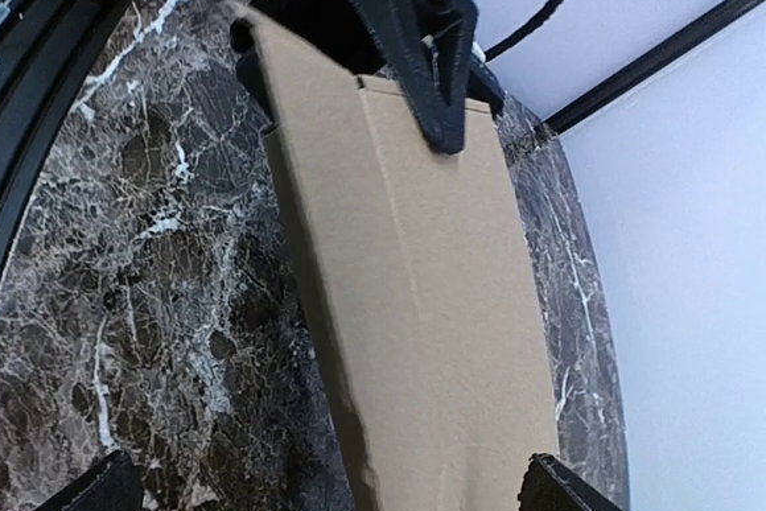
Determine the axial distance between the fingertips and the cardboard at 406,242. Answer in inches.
Approximately 2.0 inches.
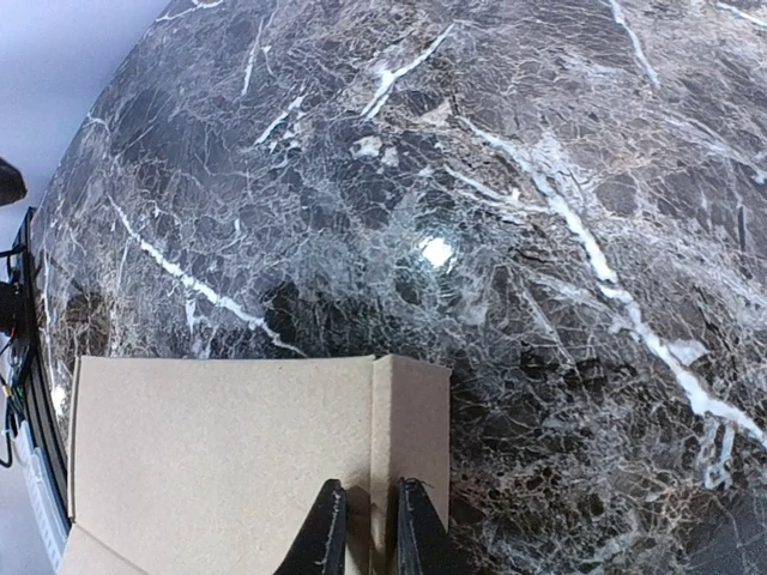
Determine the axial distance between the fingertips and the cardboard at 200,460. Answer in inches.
Approximately 0.8 inches.
